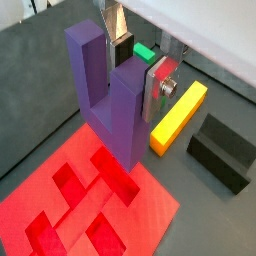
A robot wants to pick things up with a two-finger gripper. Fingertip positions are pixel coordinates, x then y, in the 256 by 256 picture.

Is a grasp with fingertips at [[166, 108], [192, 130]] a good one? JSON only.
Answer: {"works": true}

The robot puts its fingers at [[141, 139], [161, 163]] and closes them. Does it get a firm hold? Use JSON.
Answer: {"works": false, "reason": "off_balance"}

